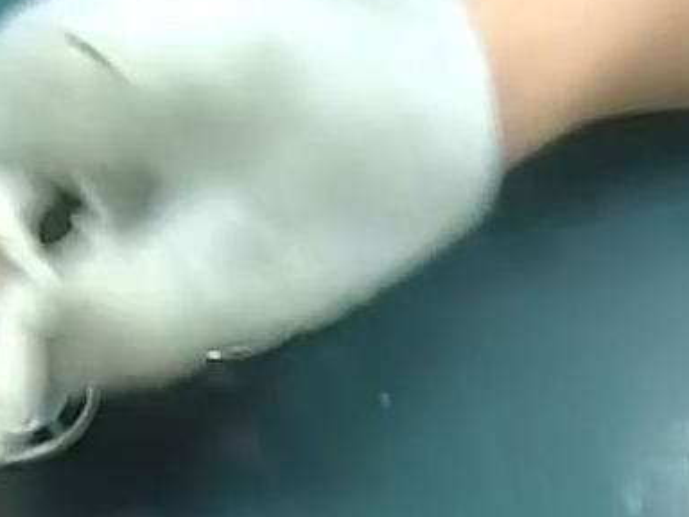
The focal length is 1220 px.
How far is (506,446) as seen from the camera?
0.328 metres

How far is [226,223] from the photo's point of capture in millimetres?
215

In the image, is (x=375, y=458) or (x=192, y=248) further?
(x=375, y=458)

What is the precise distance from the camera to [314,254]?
225 mm

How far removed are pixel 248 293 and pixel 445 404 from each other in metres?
0.120

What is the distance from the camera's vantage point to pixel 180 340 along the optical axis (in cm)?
22.1

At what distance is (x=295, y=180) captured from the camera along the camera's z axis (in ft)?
0.713

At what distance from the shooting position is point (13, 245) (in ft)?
0.653

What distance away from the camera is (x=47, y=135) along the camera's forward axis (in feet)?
0.659

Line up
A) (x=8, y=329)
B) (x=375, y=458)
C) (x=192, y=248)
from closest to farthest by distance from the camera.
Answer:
1. (x=8, y=329)
2. (x=192, y=248)
3. (x=375, y=458)

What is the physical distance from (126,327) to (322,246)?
0.128ft

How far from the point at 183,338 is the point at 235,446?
0.102 metres

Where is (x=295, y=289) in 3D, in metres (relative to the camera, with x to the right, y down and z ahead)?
(-0.009, 0.006, 0.227)

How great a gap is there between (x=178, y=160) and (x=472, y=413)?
0.147m

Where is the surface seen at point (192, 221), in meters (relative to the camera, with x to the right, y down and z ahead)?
(-0.027, -0.006, 0.213)

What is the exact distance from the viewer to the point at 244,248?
8.59 inches

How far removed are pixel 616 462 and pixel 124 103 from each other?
0.601ft

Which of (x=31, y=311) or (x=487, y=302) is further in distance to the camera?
(x=487, y=302)

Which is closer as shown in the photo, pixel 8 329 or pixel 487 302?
pixel 8 329

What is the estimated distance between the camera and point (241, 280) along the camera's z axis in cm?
22.1

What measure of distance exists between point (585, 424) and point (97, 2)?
174mm

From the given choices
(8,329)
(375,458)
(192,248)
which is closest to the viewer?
(8,329)

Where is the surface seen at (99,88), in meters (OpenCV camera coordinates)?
(-0.041, -0.028, 0.200)
